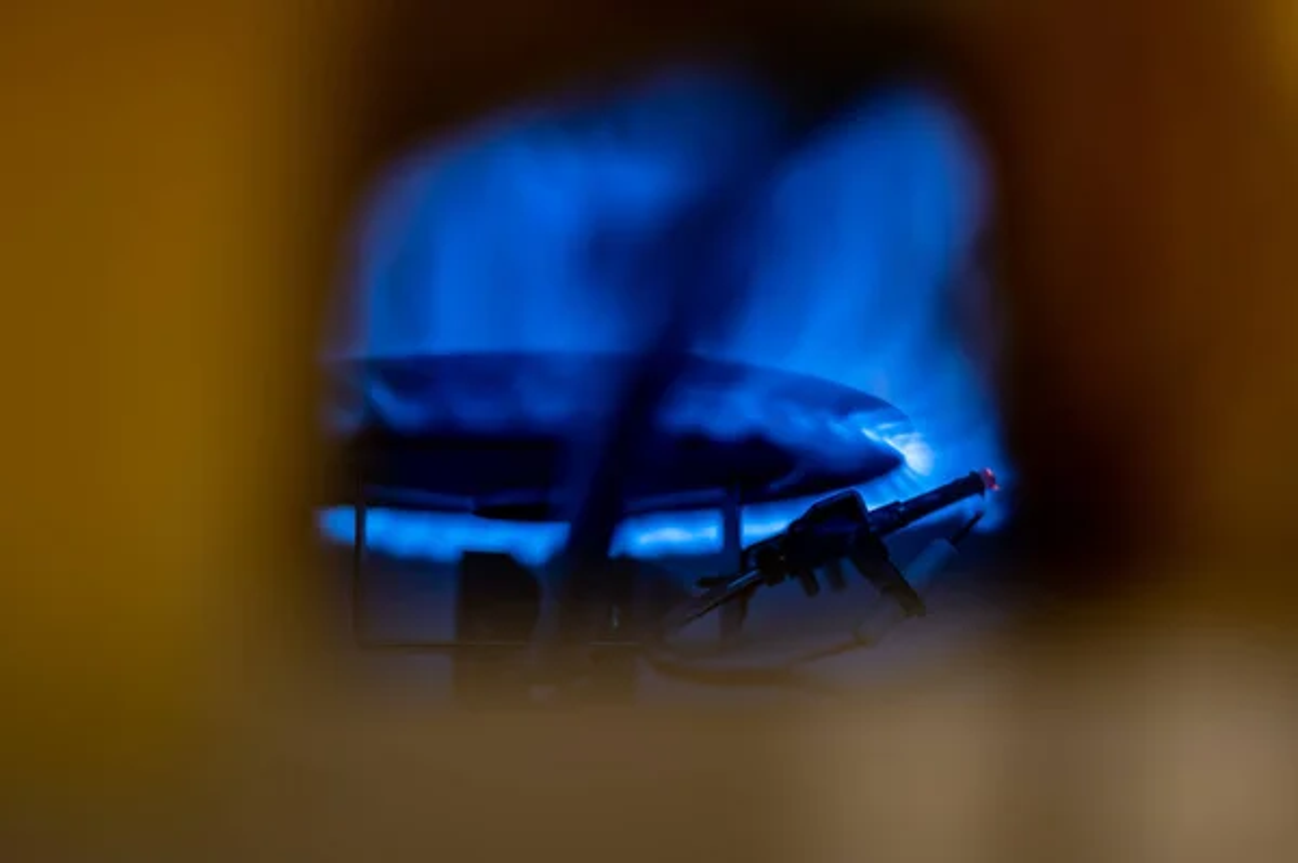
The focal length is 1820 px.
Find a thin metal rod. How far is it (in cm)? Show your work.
Location: (360, 559)
Endpoints: (358, 641), (360, 470)
Span in the image = √((360 − 358)² + (641 − 470)²) = 171 px
Physical span ≈ 4.5 cm
Distance from the camera = focal length × physical span ÷ span in the image = 1820 × 4.5 ÷ 171 = 47.9 cm
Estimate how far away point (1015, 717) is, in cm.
50.3
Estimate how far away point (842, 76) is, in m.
0.495
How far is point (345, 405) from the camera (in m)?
0.481
